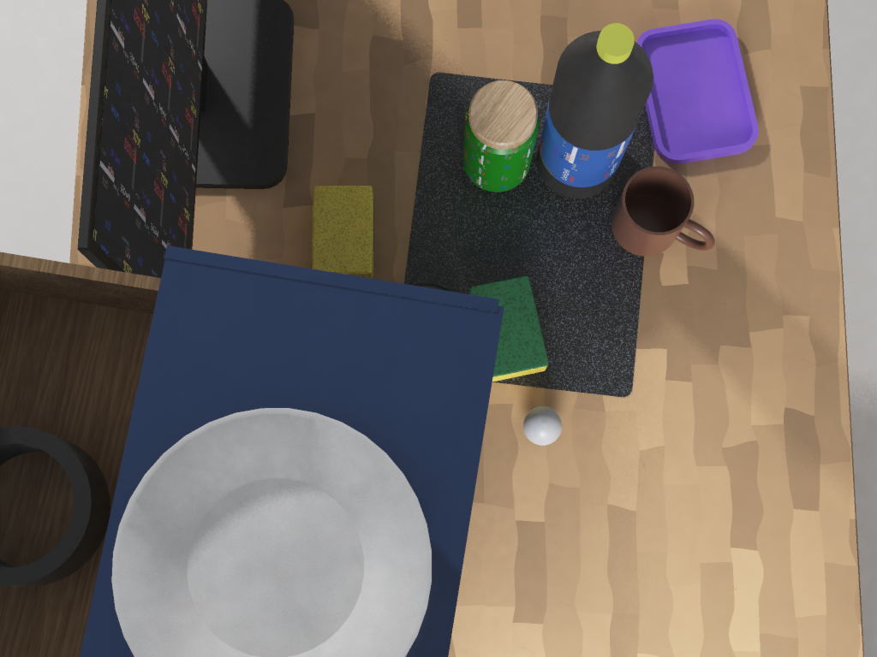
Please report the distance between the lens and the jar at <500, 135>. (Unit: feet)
4

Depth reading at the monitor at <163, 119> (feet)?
4

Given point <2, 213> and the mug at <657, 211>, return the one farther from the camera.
point <2, 213>

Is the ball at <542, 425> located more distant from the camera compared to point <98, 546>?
Yes

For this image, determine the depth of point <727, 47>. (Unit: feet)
5

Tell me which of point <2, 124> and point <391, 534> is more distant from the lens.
point <2, 124>

